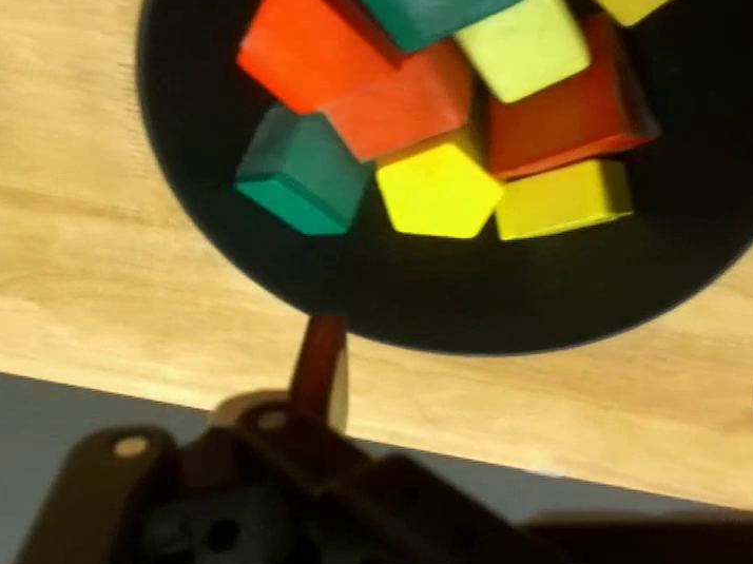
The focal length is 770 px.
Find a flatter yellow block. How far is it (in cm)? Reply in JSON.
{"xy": [565, 200], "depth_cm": 24.2}
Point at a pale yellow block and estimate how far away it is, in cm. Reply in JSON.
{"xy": [526, 46], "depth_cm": 21.3}
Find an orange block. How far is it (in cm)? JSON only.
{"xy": [309, 41], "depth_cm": 20.0}
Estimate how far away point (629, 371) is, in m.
0.367
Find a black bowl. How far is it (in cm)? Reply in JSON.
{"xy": [474, 299], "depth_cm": 27.0}
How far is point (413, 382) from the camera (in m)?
0.392
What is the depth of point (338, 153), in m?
0.242
